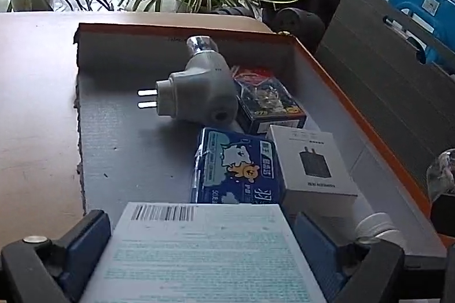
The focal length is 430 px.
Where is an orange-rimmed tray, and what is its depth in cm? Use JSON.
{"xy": [327, 84], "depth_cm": 38.6}
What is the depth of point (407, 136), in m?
0.781
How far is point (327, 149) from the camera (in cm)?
32.7
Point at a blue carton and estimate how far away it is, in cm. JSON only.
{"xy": [238, 174], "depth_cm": 27.8}
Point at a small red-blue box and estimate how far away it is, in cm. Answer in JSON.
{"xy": [267, 99], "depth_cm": 38.3}
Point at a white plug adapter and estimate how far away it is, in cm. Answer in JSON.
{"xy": [200, 96], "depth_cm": 33.0}
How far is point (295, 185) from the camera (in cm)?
28.8
